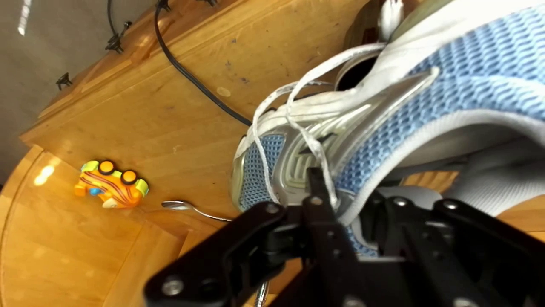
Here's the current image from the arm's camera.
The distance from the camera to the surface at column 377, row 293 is 3.2 inches.
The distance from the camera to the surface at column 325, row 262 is 3.3 inches.
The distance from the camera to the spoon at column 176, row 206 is 25.9 inches.
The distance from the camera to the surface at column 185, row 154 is 20.2 inches.
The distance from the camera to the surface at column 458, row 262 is 3.4 inches.
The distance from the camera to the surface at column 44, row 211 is 23.6 inches.
